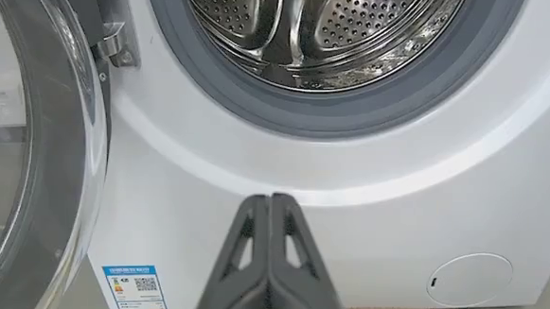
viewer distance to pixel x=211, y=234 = 55 centimetres.
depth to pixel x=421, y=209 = 53 centimetres.
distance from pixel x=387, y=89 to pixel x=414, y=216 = 16 centimetres.
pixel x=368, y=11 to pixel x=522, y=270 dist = 46 centimetres.
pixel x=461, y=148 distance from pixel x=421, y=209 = 8 centimetres.
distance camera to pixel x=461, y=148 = 50 centimetres.
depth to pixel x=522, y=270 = 59 centimetres.
